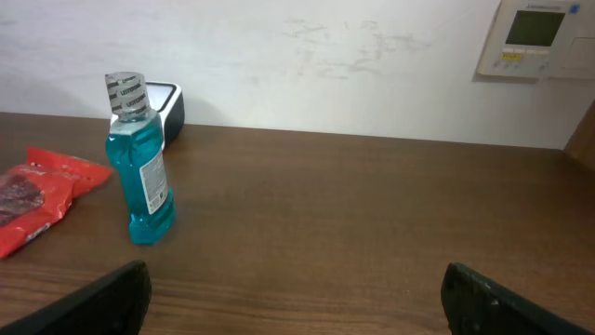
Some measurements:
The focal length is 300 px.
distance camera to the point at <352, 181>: 472 mm
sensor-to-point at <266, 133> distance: 616 mm
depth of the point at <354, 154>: 559 mm
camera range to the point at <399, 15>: 526 mm
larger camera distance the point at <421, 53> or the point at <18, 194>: the point at <421, 53>
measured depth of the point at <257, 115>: 625 mm
